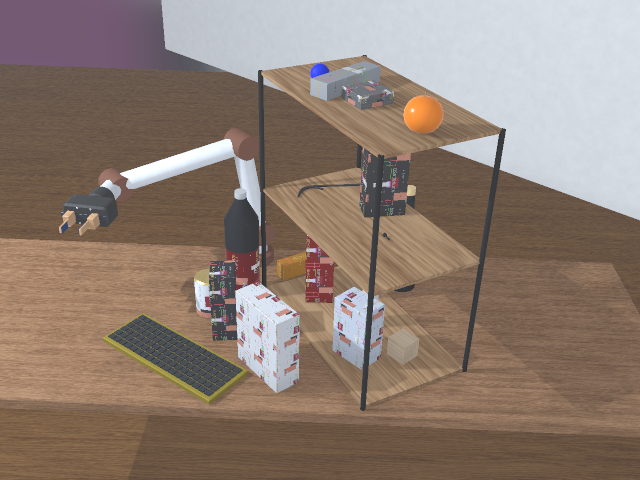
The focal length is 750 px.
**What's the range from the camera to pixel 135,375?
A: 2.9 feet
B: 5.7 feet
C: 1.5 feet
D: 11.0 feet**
B

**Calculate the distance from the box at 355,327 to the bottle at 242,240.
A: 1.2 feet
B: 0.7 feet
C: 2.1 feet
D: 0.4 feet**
A

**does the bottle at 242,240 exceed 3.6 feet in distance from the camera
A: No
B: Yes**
B

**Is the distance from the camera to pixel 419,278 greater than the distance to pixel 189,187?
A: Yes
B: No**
B

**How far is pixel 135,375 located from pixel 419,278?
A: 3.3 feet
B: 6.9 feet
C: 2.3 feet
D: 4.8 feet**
C

